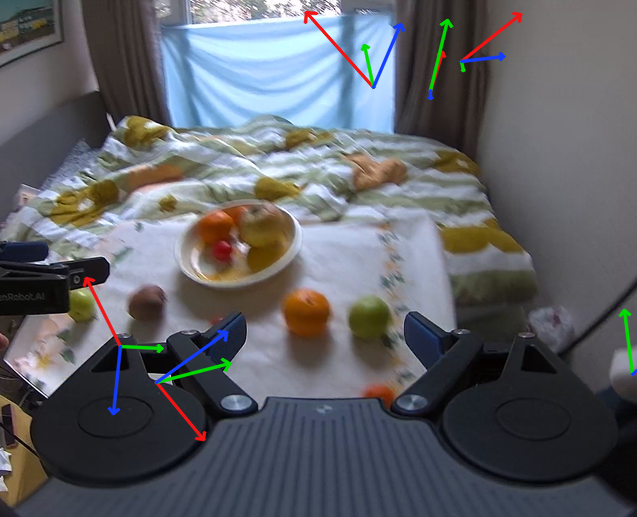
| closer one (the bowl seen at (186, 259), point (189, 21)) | The bowl seen at (186, 259). |
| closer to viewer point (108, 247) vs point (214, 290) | Point (214, 290). |
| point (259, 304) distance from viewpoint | 39.3 centimeters. |
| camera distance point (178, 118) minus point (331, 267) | 106.8 centimeters. |
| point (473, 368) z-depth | 7.6 centimeters. |
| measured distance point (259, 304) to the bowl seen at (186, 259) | 14.0 centimeters. |
